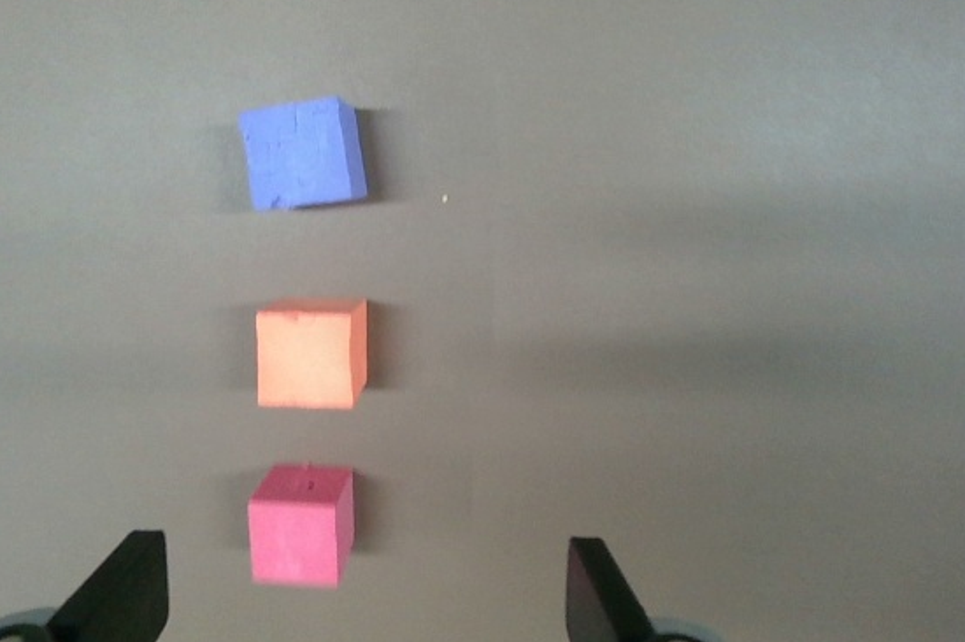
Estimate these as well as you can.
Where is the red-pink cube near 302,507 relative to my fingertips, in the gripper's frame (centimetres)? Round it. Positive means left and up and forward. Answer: [6, -9, 28]
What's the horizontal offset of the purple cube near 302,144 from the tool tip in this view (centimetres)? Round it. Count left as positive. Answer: 5
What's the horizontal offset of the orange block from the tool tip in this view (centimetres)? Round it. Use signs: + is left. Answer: 5
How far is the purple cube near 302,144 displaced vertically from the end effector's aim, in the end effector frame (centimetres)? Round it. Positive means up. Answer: 14
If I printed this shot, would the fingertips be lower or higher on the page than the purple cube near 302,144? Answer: lower
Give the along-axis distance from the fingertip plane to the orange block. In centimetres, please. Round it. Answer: 26
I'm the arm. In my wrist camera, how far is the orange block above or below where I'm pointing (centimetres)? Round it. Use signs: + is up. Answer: 3
